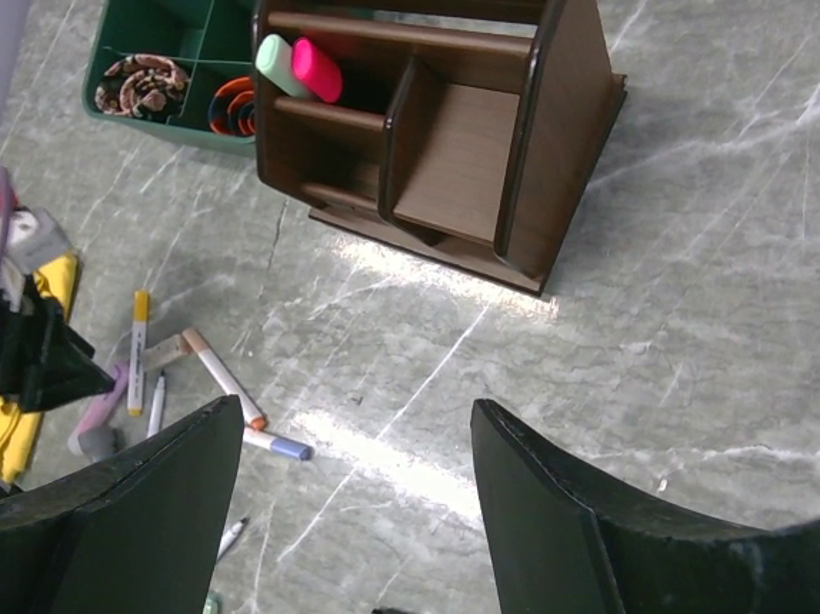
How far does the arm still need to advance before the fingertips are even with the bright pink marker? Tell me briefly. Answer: Still 25.6 centimetres.
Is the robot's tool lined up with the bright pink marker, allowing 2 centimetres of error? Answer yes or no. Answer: no
